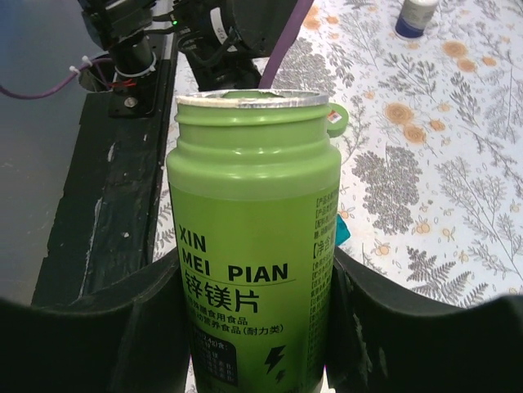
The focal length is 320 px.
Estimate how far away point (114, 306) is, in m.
0.068
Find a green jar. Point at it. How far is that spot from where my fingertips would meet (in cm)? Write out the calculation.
Where the fingertips would meet: at (258, 241), depth ≈ 14.9 cm
Green jar: at (253, 164), depth ≈ 7.2 cm
Forward = object depth - fingertip depth = 7.2 - 14.9 = -7.7 cm
Right of the fingertips ≈ 0.0 cm
Down from the fingertips ≈ -2.7 cm
Straight-line distance = sqrt(forward^2 + right^2 + down^2) = sqrt((-7.7)^2 + 0.0^2 + (-2.7)^2) = 8.2 cm
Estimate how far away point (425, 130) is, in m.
0.447
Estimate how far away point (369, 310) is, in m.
0.073
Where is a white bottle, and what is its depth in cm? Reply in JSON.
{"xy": [417, 12], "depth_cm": 49.2}
